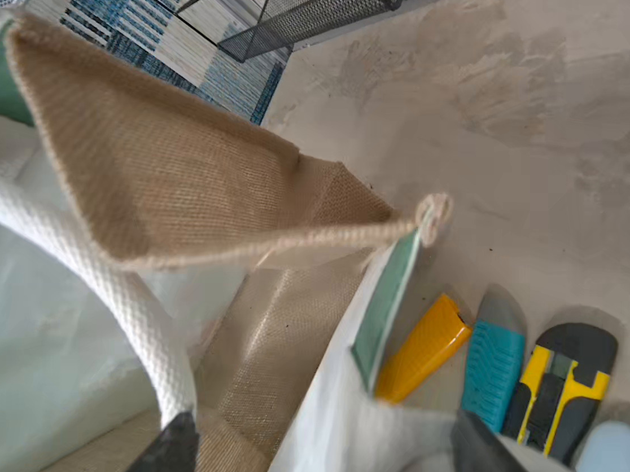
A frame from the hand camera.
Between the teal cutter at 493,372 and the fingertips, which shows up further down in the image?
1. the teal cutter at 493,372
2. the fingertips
2
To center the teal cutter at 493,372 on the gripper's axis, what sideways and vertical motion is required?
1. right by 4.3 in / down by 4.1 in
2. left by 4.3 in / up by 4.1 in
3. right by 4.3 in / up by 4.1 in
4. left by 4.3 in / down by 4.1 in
1
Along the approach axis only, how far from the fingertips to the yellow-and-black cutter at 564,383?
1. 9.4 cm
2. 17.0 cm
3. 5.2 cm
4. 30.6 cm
1
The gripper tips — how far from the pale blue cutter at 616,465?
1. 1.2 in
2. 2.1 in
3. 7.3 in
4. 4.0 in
3
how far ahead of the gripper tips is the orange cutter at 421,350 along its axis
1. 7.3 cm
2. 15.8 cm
2
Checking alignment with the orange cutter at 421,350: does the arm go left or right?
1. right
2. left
1
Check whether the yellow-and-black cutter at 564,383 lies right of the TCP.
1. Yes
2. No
1
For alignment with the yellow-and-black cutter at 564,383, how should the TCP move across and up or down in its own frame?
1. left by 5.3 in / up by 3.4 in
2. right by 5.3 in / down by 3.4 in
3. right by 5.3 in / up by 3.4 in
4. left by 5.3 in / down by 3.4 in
2
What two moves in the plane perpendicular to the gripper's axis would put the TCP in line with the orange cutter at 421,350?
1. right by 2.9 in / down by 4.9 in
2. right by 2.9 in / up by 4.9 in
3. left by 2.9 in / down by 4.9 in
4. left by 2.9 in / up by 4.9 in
1
